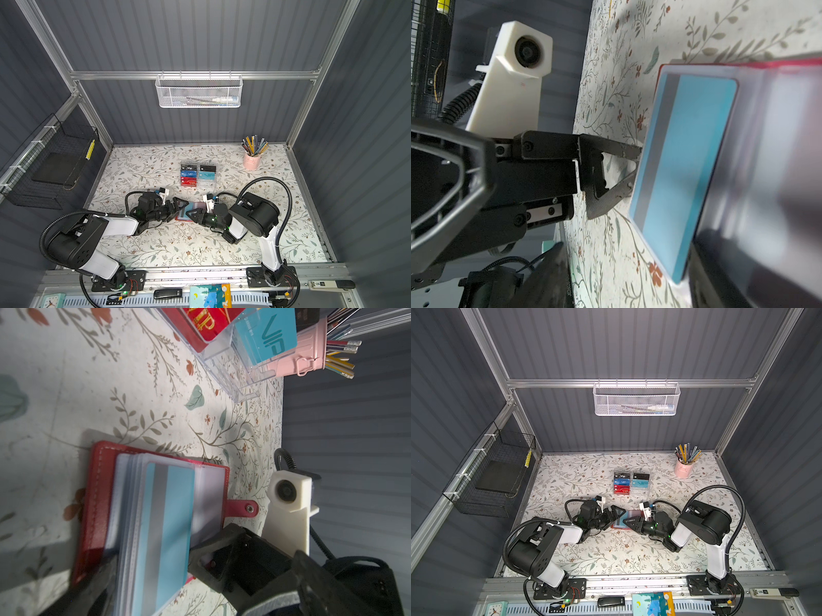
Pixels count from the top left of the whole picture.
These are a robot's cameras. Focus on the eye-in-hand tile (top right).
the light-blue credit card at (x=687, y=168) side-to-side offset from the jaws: Right by 3 cm
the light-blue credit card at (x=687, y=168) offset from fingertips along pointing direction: 2 cm
